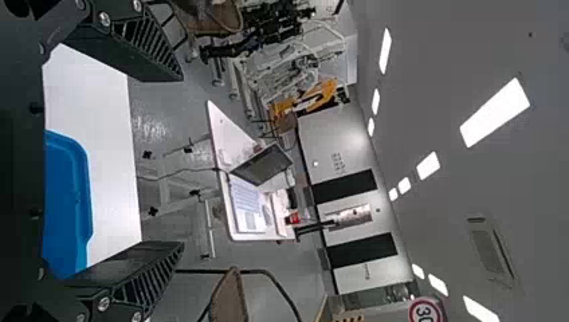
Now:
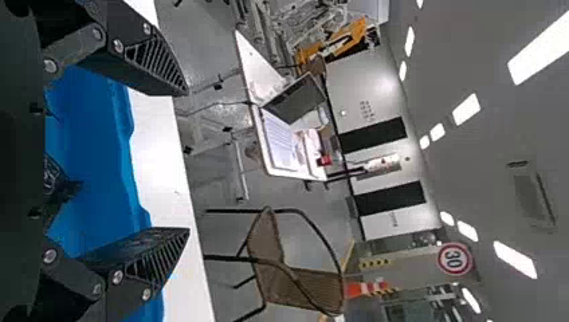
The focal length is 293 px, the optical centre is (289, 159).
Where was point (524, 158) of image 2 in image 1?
[480, 215]
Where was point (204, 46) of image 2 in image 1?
[180, 103]
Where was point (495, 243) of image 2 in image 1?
[465, 298]
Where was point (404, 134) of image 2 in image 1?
[374, 186]
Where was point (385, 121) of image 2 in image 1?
[356, 173]
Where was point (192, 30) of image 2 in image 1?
[169, 88]
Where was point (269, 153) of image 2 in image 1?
[234, 218]
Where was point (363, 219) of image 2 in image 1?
[335, 271]
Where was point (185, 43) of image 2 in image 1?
[161, 100]
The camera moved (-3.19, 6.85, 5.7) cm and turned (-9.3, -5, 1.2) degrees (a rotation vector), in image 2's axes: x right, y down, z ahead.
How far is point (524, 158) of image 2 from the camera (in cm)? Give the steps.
Match in image 1: (480, 215)
Lens distortion: small
Without the rotation = (480, 215) rotated by (9.3, 5, -1.2) degrees = (516, 164)
Disparity in x = 516 - 524 = -8 px, too small to triangulate
Estimated depth ~ 338.7 cm
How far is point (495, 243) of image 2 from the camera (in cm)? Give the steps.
Match in image 1: (465, 298)
Lens distortion: small
Without the rotation = (465, 298) rotated by (9.3, 5, -1.2) degrees = (492, 246)
Disparity in x = 492 - 495 = -3 px, too small to triangulate
Estimated depth ~ 488.5 cm
